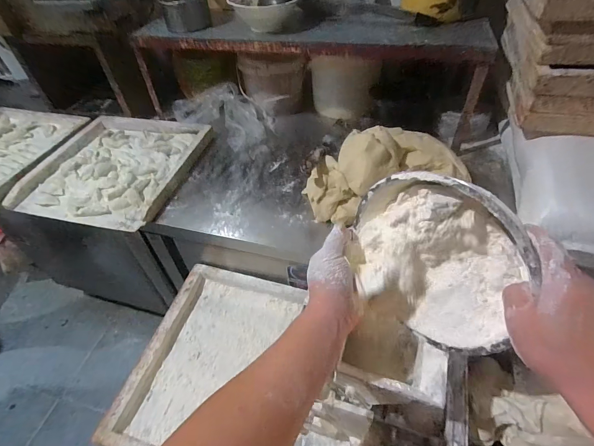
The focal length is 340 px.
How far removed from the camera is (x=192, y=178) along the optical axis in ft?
3.257

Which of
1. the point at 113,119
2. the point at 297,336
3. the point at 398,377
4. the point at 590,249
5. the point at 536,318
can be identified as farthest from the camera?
the point at 113,119

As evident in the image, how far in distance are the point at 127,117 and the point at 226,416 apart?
1.222 meters

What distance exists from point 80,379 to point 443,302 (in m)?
1.700

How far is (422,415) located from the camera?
543 millimetres

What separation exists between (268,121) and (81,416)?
146.6 centimetres

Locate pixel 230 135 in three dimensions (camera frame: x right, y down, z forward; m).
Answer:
(-0.223, -0.294, 1.110)

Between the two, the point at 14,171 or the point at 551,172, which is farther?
the point at 14,171

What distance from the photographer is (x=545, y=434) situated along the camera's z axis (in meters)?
0.443

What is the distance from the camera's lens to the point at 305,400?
31.5cm

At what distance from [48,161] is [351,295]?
3.911ft

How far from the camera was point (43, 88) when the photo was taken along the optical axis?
1236 mm

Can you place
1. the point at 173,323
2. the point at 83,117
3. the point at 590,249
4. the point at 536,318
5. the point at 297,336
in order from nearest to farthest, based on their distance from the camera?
the point at 536,318
the point at 297,336
the point at 590,249
the point at 173,323
the point at 83,117

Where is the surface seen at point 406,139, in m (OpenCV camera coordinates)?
(0.283, -0.217, 0.867)

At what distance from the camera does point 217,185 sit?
0.969 m

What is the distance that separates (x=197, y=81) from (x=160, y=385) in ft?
3.241

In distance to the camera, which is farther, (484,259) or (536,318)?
(484,259)

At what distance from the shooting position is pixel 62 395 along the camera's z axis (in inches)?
58.30

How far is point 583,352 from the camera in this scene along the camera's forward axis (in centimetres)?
25.6

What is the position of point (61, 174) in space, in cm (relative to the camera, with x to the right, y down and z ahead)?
(-76.0, -15.7, 105.7)

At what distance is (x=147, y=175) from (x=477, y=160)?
3.158 ft

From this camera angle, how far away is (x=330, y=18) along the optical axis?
3.056 ft

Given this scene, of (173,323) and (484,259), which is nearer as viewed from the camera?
(484,259)
